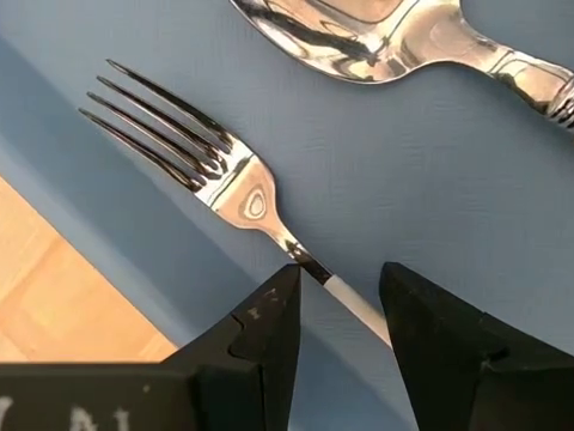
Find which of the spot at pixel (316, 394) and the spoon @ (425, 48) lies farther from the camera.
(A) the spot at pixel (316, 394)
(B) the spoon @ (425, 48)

A

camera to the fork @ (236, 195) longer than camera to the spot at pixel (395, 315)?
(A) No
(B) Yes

B

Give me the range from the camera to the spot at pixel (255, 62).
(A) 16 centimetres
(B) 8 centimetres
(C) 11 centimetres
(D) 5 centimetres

C

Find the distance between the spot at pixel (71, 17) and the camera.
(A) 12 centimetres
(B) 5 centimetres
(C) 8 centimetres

A

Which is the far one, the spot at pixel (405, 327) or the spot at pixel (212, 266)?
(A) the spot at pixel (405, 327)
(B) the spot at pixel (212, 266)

B

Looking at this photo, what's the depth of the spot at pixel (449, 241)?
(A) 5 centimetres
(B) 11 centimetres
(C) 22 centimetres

B

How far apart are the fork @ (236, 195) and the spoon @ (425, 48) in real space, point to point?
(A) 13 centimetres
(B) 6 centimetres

B

